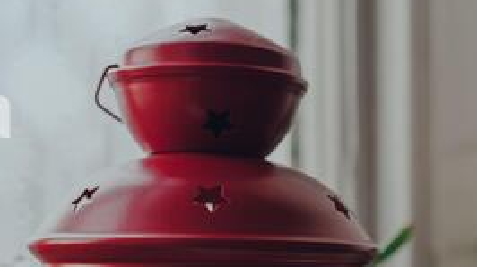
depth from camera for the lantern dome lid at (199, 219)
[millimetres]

It's 608 mm away.

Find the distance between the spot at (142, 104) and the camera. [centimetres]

It's 63.7 cm away.

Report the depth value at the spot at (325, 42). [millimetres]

877 mm or so.

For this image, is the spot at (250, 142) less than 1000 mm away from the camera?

Yes.

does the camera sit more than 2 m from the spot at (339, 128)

No.

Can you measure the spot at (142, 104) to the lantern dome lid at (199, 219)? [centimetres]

Approximately 5.6 cm.

